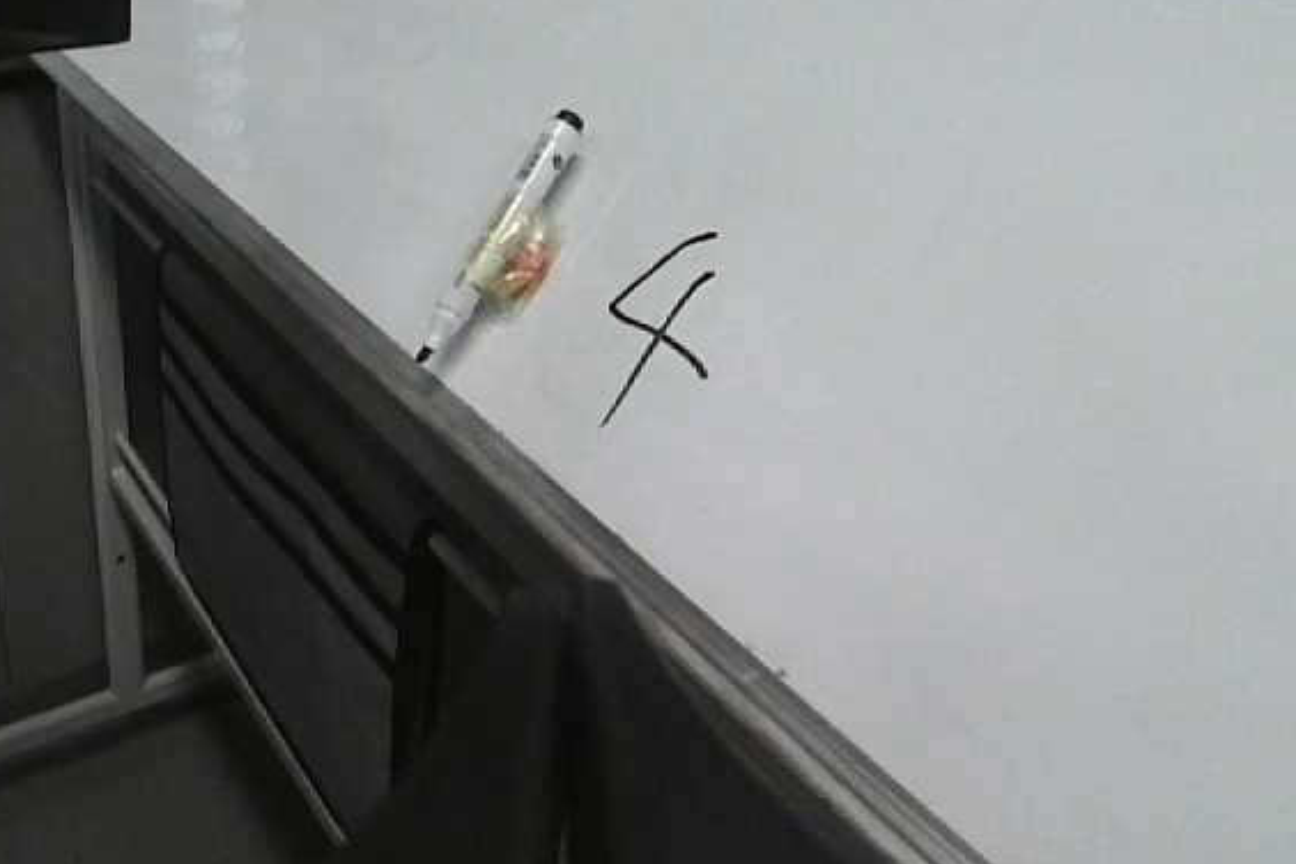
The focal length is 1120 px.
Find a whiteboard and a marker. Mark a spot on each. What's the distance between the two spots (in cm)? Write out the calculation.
Whiteboard: at (966, 90), depth ≈ 42.4 cm
Marker: at (511, 253), depth ≈ 48.2 cm
Difference across the image ≈ 18.2 cm
Depth difference = 48.2 - 42.4 = 5.8 cm
Straight-line distance = √(difference across the image² + depth difference²) = √(18.2² + 5.8²) = 19.1 cm
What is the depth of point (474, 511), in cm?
46.4
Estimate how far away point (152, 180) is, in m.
0.73
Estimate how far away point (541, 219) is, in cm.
49.8
